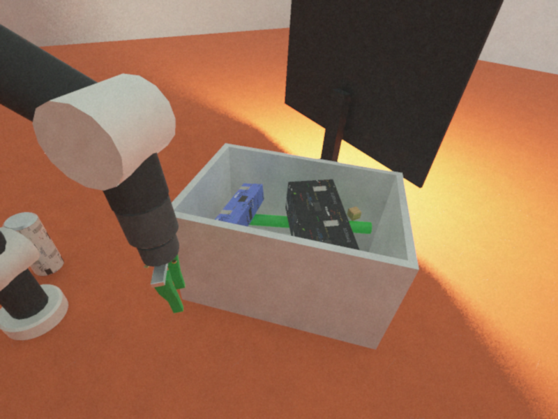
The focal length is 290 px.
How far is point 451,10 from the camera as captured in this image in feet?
1.73

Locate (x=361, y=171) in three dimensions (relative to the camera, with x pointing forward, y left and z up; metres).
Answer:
(0.597, -0.169, 0.078)

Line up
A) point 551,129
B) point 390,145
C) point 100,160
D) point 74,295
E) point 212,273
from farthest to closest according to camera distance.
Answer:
point 551,129 → point 390,145 → point 74,295 → point 212,273 → point 100,160

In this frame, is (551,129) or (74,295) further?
(551,129)

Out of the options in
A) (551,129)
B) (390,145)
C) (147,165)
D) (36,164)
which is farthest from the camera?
(551,129)

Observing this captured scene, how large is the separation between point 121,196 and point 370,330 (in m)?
0.44

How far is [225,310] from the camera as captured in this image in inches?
22.52

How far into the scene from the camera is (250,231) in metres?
0.43

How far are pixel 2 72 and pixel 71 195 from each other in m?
0.72

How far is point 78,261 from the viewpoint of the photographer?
2.116 feet

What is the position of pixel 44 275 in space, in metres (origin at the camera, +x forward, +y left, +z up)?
(0.605, 0.485, -0.136)

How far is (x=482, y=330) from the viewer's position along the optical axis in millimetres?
570

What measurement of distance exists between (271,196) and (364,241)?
0.812 feet

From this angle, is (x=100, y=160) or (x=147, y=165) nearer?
(x=100, y=160)

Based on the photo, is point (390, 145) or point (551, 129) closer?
point (390, 145)

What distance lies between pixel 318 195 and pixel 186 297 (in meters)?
0.33

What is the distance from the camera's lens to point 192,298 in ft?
1.89

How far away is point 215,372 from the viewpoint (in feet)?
1.58

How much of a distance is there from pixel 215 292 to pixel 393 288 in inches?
12.17

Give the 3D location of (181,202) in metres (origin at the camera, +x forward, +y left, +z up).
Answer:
(0.477, 0.160, 0.012)

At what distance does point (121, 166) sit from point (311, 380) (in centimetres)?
44.2

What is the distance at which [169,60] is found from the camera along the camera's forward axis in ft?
6.93

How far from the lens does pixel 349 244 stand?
1.526ft
